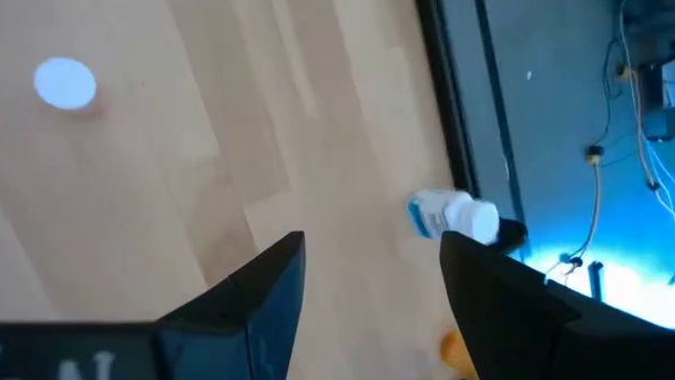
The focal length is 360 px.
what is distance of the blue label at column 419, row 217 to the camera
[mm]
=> 378 millimeters
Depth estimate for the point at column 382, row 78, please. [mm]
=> 359 millimeters
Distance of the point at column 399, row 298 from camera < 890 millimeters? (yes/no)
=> yes
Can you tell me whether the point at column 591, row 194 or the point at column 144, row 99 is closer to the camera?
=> the point at column 144, row 99
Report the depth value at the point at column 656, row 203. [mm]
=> 2941 millimeters
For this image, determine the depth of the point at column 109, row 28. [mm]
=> 240 millimeters
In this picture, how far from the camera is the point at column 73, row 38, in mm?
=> 231 millimeters
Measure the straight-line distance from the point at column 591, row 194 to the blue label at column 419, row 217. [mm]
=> 2558 millimeters
